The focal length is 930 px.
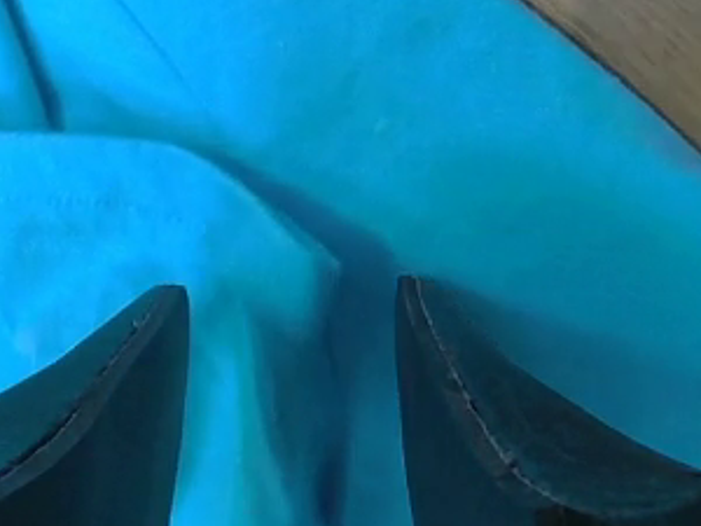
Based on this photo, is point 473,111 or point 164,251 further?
point 164,251

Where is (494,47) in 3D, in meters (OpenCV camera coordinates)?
(0.021, -0.032, 0.134)

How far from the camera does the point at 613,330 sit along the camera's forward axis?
139 mm

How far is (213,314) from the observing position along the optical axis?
158 mm

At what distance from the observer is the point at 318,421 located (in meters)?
0.16

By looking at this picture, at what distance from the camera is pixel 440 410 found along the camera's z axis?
0.10m

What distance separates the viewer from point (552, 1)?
5.35 inches

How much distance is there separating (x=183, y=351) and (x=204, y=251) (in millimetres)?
25

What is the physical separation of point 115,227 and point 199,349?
0.03m

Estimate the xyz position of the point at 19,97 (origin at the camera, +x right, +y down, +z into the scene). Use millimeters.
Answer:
(-63, -32, 172)

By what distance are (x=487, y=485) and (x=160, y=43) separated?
0.11m

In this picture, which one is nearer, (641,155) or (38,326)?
(641,155)

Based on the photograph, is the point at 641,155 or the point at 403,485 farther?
the point at 403,485

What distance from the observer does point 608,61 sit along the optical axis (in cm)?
13.5

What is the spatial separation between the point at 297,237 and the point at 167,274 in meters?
0.03

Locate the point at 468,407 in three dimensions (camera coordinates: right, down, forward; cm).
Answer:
(1.2, 1.4, 9.3)

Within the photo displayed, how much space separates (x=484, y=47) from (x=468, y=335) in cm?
4.4

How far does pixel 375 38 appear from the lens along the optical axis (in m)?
0.14

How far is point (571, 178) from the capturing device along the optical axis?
0.442 feet

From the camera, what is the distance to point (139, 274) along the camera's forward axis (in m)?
0.16

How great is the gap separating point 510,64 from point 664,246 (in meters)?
0.03
